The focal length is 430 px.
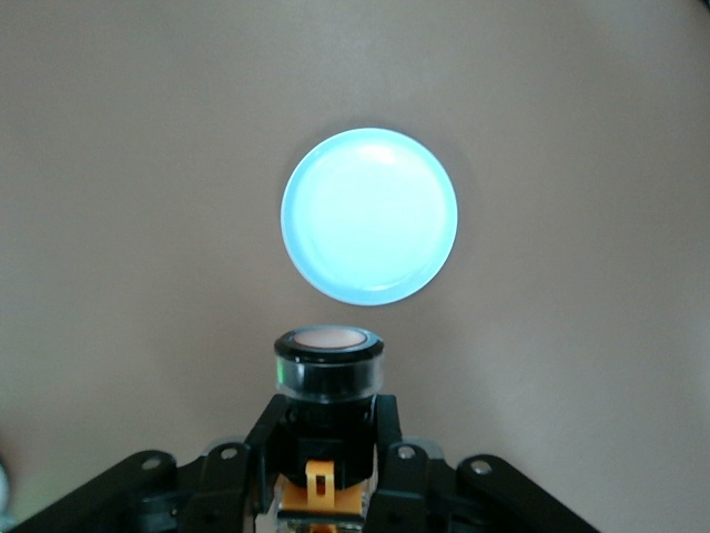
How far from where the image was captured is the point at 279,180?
0.470 meters

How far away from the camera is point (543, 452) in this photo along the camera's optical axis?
51.9 cm

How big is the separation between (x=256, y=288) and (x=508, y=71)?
0.357 metres

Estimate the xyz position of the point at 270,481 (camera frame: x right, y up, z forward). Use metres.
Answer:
(-0.026, -0.063, 0.128)

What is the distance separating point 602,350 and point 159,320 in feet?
1.700

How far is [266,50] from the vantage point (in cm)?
44.5

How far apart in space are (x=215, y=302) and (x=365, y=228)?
7.65 inches

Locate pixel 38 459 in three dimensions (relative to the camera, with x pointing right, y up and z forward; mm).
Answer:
(-410, -240, 546)

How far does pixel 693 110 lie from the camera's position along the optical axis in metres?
0.441

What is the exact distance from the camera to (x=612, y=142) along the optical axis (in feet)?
1.474

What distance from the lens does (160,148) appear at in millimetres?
468

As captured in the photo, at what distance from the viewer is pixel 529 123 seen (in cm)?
44.9

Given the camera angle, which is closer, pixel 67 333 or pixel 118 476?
pixel 118 476

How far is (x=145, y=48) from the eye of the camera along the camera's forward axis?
44.9 cm

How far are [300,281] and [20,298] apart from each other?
1.103ft

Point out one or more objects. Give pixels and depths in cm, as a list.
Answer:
- orange switch [321, 501]: 13.2 cm
- blue plate [368, 215]: 46.8 cm

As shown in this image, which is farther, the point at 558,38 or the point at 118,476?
the point at 558,38

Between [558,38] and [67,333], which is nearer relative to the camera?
[558,38]
